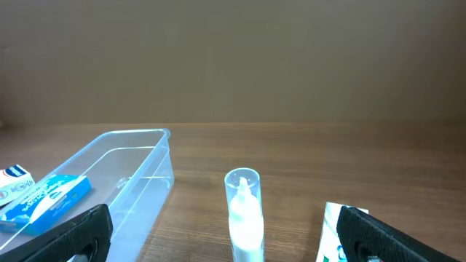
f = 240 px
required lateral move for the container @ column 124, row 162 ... Left
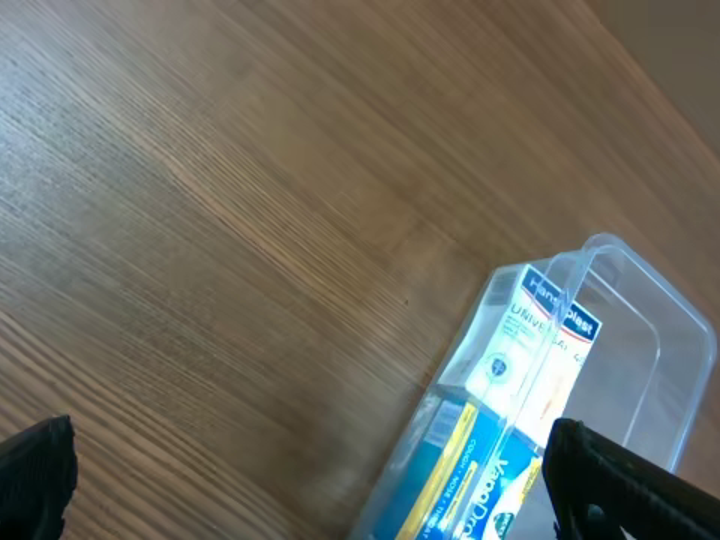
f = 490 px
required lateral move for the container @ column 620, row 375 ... Right
